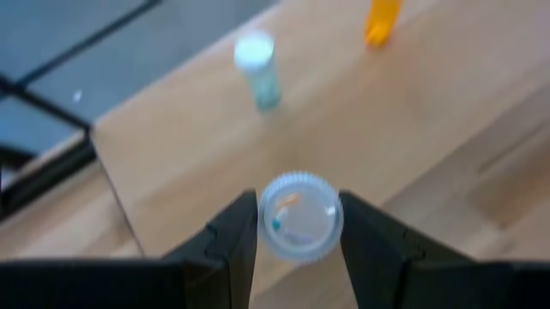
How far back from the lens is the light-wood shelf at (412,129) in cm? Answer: approx. 21.3 cm
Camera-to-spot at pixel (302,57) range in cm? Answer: approx. 24.4 cm
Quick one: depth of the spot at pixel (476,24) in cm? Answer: approx. 23.5 cm
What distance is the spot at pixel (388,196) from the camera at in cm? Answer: approx. 20.0 cm
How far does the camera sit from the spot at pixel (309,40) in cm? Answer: approx. 25.0 cm
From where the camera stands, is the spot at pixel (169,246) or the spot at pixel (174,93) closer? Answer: the spot at pixel (169,246)
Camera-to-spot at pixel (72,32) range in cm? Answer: approx. 159.7 cm
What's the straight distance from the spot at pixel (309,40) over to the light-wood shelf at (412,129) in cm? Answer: approx. 11.8 cm
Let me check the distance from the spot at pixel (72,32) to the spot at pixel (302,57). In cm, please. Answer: approx. 192.2 cm
